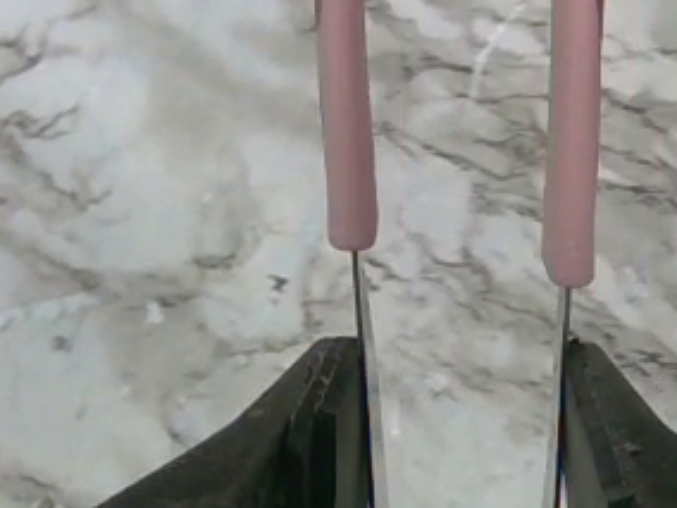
In this image, the depth of the spot at pixel (91, 294) is roughly 372 mm.
In this image, the depth of the spot at pixel (518, 141) is roughly 316 mm.
In this image, the depth of the spot at pixel (308, 194) is roughly 342 mm.
